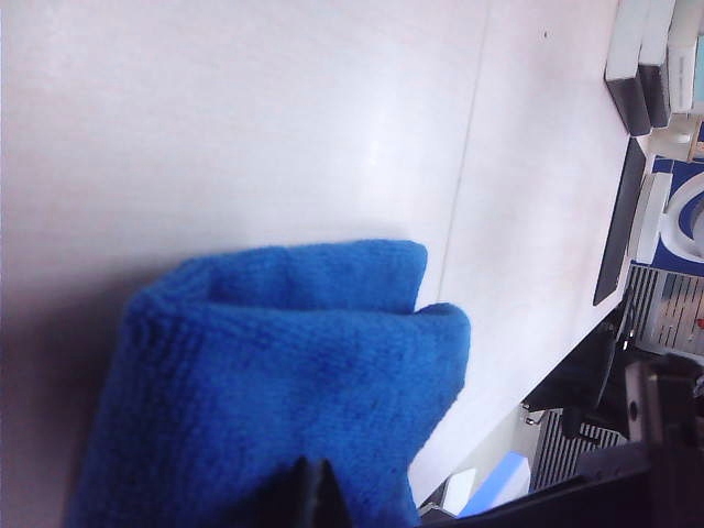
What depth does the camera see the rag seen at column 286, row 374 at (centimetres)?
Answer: 10.9 centimetres.
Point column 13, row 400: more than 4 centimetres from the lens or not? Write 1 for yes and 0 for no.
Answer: 1
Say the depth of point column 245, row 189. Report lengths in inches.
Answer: 5.4 inches.
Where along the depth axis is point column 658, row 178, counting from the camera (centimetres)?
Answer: 104.1 centimetres.
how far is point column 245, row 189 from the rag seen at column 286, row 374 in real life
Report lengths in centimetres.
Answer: 5.4 centimetres.
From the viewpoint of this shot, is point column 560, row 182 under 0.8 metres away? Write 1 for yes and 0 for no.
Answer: 1
